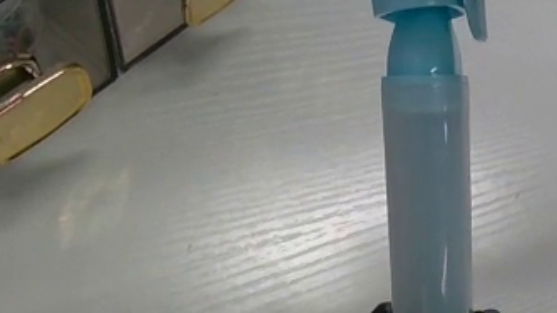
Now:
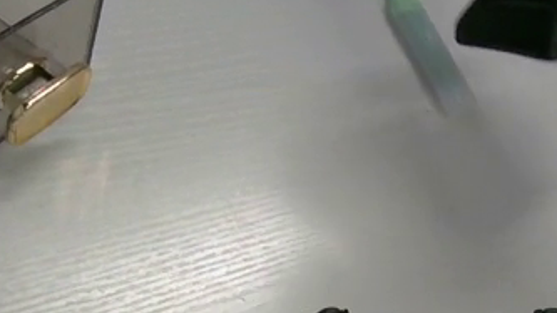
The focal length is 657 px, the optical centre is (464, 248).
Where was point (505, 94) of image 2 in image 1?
out of view
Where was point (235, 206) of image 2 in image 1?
hidden
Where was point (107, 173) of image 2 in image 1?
[280, 64]
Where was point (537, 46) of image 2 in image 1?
moved
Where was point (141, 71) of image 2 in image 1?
out of view
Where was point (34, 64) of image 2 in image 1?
out of view
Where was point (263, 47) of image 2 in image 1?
out of view
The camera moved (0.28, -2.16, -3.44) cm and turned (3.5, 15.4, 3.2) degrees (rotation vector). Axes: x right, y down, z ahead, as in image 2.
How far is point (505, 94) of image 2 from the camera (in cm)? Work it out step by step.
Match in image 1: out of view, so can't triangulate
Estimated depth ≈ 44.5 cm
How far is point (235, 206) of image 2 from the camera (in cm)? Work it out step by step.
Match in image 1: hidden, so can't triangulate
Estimated depth ≈ 30.3 cm
